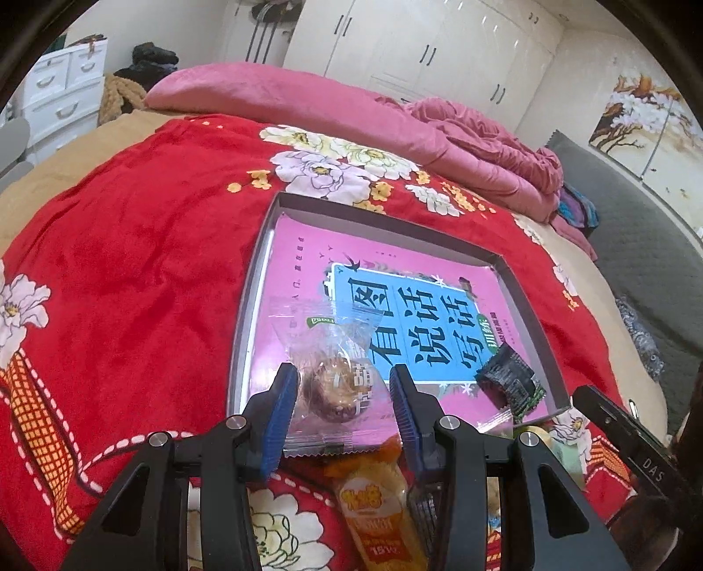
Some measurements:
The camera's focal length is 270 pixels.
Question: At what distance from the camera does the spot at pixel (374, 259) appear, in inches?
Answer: Somewhere near 10.7 inches.

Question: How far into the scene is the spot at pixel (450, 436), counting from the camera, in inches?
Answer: I'd say 2.7 inches.

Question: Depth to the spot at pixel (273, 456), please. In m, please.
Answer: It's roughly 0.069 meters from the lens.

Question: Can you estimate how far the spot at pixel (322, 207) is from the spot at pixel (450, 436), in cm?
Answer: Roughly 25.0 centimeters.

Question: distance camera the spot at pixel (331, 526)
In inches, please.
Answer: Its depth is about 4.4 inches.

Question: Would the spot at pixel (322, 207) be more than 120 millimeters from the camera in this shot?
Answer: Yes.

